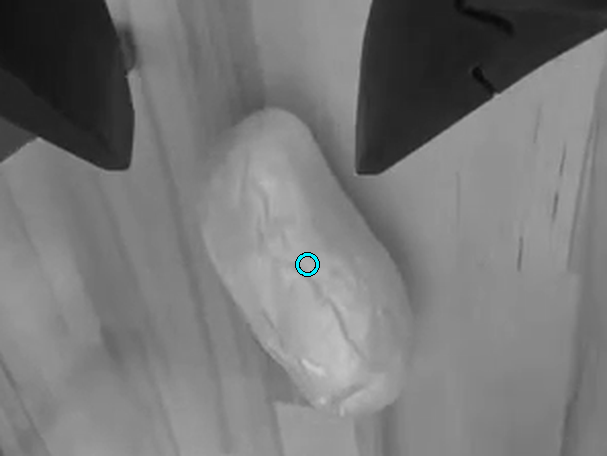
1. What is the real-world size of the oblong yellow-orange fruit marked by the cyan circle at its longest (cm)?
11.2 centimetres.
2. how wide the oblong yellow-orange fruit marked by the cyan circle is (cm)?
5.4 centimetres.
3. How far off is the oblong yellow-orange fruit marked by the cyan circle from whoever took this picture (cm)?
21.8 centimetres.
